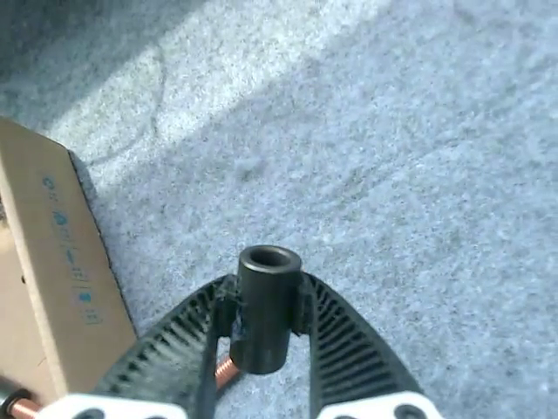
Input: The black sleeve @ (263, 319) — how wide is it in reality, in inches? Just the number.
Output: 0.7
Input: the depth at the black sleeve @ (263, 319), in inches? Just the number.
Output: 4.2
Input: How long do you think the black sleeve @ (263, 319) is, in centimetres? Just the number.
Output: 3.7
